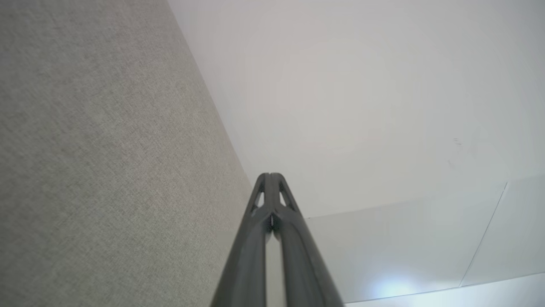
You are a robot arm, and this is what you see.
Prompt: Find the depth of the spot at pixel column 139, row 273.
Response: 17.2 cm.

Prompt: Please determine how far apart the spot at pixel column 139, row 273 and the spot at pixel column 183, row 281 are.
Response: 6.0 cm.

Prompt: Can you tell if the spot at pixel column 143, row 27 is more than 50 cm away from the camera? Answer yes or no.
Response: No.

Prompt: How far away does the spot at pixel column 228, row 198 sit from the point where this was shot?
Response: 35.9 cm.

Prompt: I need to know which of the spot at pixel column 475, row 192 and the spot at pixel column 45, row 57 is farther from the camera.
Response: The spot at pixel column 475, row 192.

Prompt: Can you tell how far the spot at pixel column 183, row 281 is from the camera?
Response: 21.6 cm.

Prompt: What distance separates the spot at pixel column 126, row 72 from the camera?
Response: 20.6 cm.

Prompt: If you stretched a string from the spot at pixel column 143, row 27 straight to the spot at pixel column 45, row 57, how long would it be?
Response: 14.1 cm.

